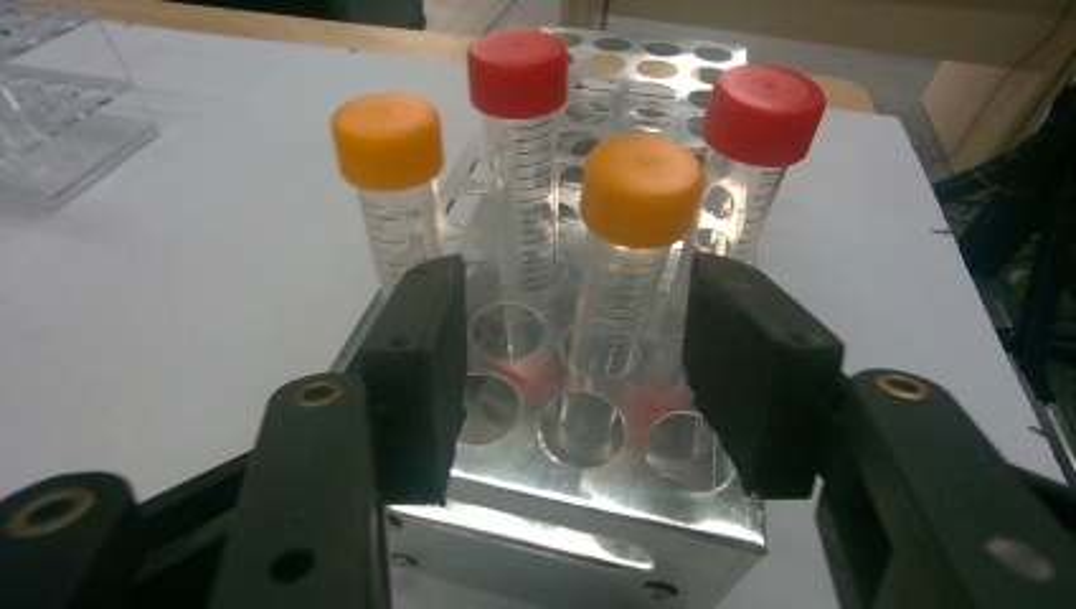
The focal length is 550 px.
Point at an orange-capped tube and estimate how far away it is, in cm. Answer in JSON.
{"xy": [643, 171], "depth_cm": 9.5}
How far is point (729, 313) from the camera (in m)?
0.09
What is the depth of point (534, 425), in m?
0.12
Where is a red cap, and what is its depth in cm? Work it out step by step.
Location: (516, 57)
Endpoints: (470, 74), (567, 74)
Apparent size = 567 − 470 = 97 px
Real size ≈ 2.0 cm
Distance = focal length × real size ÷ apparent size = 550 × 2.0 ÷ 97 = 11.3 cm
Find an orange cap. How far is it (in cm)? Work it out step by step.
Location: (387, 125)
Endpoints: (336, 142), (440, 142)
Apparent size = 440 − 336 = 104 px
Real size ≈ 1.9 cm
Distance = focal length × real size ÷ apparent size = 550 × 1.9 ÷ 104 = 10.0 cm
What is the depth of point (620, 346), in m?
0.12
